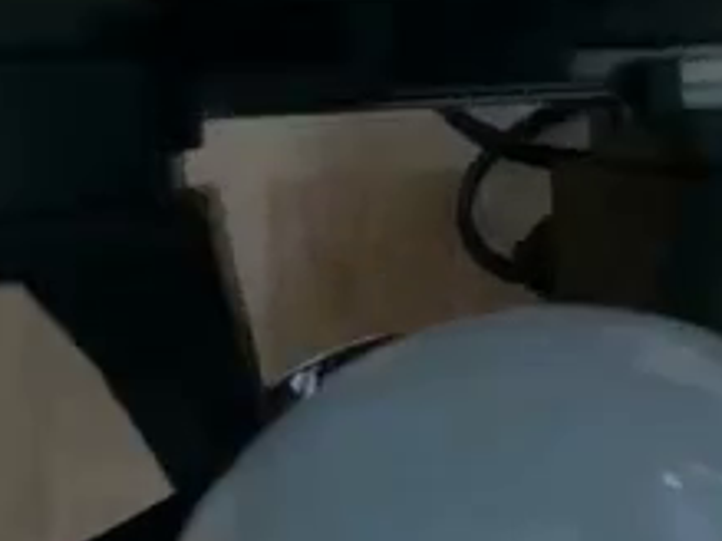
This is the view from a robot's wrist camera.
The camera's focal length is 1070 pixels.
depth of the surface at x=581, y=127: 8 inches.
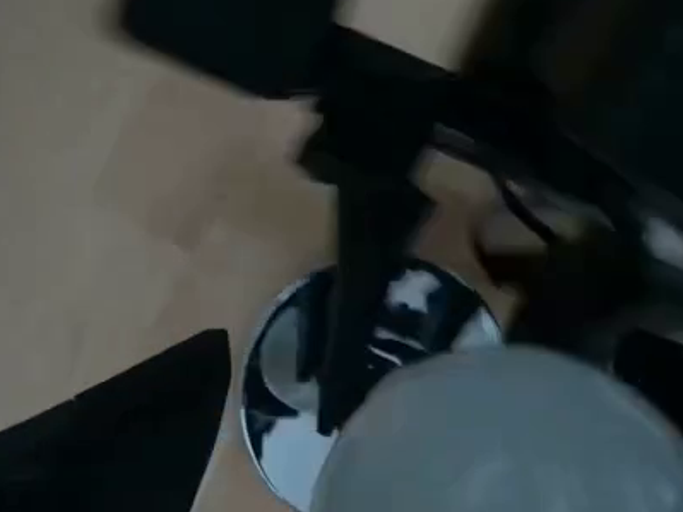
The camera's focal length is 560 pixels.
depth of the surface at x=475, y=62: 5 inches.
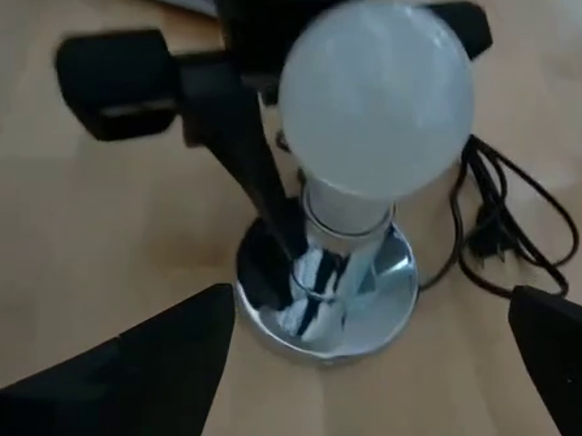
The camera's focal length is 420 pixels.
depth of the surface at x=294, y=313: 8 inches.
